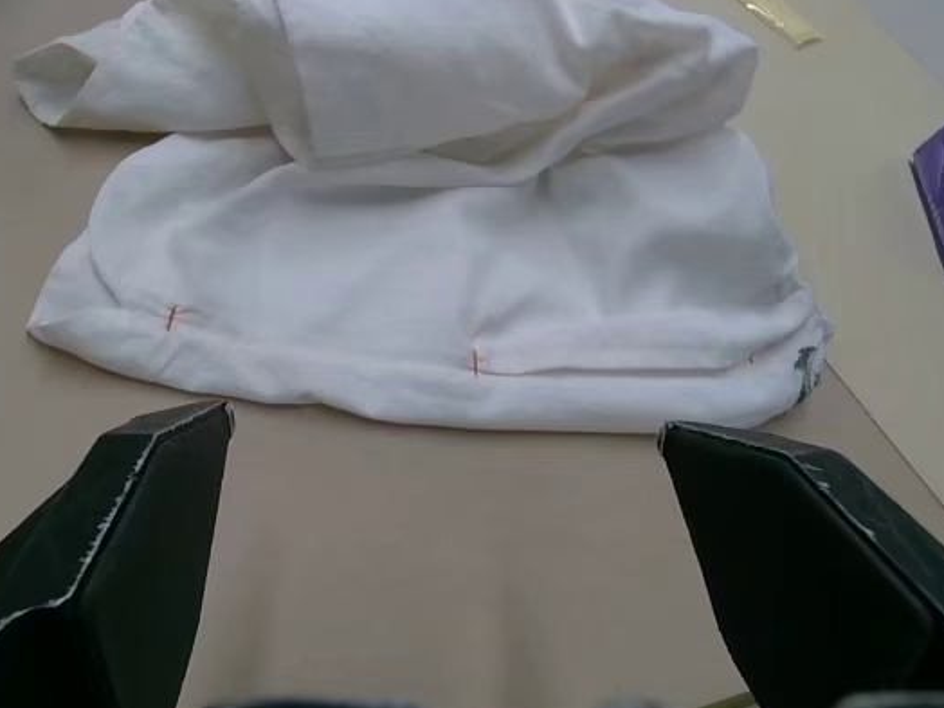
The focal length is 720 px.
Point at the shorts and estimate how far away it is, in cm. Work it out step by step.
Pixel: (427, 227)
Edge pixels: (98, 195), (771, 195)
Apparent size = 771 - 98 = 673 px
Real size: about 27.0 cm
Distance = focal length * real size / apparent size = 720 * 27.0 / 673 = 28.9 cm
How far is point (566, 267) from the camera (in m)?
0.296
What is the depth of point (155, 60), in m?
0.268
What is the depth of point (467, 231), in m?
0.287
